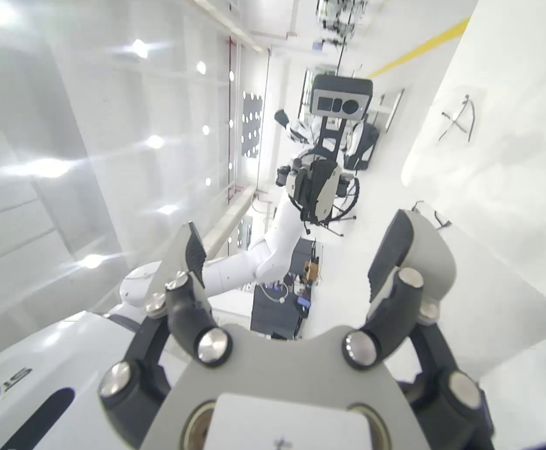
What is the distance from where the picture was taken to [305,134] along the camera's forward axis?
2.623 m

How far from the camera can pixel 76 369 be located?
11.04 inches

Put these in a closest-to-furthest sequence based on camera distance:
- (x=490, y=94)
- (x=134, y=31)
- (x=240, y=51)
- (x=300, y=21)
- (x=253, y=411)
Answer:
1. (x=253, y=411)
2. (x=490, y=94)
3. (x=134, y=31)
4. (x=300, y=21)
5. (x=240, y=51)

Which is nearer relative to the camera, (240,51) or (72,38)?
(72,38)

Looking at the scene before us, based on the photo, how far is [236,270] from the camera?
1.772ft

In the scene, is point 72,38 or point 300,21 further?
point 300,21

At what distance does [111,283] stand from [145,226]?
1625mm

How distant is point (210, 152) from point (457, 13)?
706.9 centimetres

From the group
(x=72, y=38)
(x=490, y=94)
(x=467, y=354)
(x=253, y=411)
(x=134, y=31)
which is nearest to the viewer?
(x=253, y=411)

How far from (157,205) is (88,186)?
154.9 centimetres

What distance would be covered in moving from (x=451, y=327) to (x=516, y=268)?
113.2cm

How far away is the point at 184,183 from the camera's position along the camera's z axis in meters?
6.620

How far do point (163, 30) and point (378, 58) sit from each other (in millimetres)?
5575

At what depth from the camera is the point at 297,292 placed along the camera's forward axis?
555.9 cm

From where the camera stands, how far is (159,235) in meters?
6.350

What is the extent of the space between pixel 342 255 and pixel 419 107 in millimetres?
2246

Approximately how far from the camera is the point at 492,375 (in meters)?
0.481

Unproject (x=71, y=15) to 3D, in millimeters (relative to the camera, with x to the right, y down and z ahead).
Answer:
(-3826, -3992, 3615)

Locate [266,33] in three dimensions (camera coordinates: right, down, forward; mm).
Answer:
(-228, -6790, 6320)

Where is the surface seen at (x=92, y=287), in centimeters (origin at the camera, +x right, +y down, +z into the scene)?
(-436.7, 147.4, 527.5)

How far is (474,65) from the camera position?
0.299 meters

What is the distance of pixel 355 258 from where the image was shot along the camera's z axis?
2.570 meters

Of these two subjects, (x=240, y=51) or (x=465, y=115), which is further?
(x=240, y=51)
